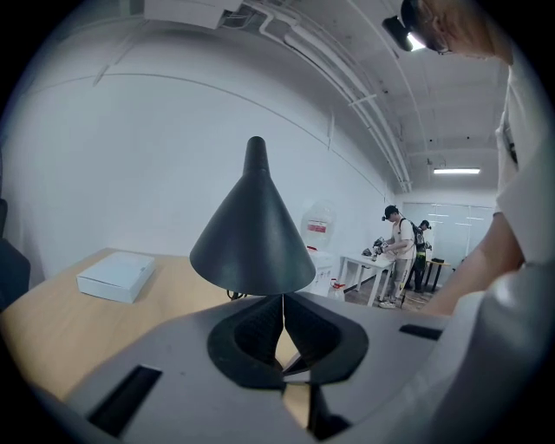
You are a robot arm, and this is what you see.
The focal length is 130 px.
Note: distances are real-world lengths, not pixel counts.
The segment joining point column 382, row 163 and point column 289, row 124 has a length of 3.09 metres.
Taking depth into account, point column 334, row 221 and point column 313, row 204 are 0.27 metres apart.
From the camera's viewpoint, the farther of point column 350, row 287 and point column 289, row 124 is point column 350, row 287.
